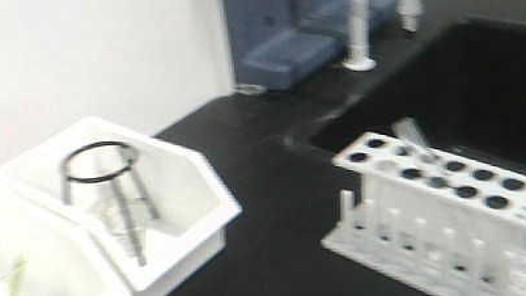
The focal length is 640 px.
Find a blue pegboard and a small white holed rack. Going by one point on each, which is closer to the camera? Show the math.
Blue pegboard: at (287, 18), depth ≈ 107.4 cm
Small white holed rack: at (441, 222), depth ≈ 61.8 cm
Compare the depths: 61.8 < 107.4
Closer to the camera: small white holed rack
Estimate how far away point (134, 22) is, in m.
0.877
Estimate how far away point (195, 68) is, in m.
0.991
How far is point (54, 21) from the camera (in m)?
0.788
